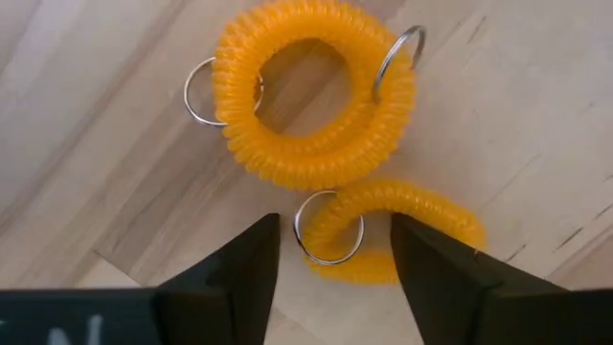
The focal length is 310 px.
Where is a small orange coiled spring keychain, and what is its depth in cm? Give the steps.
Location: (318, 162)
Edge pixels: (204, 62), (407, 123)
Size in pixels = √((407 − 204)² + (123 − 62)²) = 212 px
Actual size ≈ 6.2 cm
Distance = focal length × actual size ÷ size in pixels = 310 × 6.2 ÷ 212 = 9.1 cm
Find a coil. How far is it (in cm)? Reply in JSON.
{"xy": [367, 196], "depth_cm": 9.1}
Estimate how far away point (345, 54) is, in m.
0.085
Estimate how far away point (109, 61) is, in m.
0.093
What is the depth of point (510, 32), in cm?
9.3
